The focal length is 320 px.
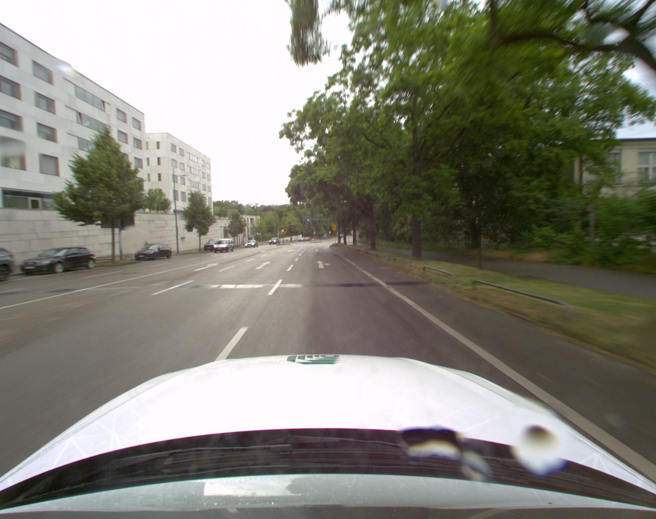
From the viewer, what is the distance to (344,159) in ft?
42.9

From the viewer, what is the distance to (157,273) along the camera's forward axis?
16.1 metres

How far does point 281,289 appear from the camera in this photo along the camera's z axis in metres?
9.67

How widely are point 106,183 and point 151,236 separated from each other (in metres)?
22.3

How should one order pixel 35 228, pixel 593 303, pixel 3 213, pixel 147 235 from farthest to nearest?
1. pixel 147 235
2. pixel 35 228
3. pixel 3 213
4. pixel 593 303

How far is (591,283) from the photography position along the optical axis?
9.03 m

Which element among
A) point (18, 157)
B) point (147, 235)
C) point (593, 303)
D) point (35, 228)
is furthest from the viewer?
point (147, 235)

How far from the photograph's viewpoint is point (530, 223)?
1555 cm

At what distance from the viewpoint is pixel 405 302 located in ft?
25.0

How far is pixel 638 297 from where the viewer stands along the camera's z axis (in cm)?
720

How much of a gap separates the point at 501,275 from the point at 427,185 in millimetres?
7670

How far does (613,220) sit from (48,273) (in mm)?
24298

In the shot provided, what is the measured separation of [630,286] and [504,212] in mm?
9728

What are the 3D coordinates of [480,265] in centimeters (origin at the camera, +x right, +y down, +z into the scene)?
(655, 20, 1450)

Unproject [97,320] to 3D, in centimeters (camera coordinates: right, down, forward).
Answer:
(-458, 117, 621)

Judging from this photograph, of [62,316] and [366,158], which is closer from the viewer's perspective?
[62,316]

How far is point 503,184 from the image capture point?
15747mm

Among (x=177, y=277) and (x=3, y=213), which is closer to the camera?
(x=177, y=277)

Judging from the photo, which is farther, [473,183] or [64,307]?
[473,183]

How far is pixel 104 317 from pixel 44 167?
34.8 meters

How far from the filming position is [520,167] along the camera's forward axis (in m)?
17.0

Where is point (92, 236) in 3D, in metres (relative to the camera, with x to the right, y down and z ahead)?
(-22.98, -2.20, 29.84)

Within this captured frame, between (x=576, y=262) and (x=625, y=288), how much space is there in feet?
14.9
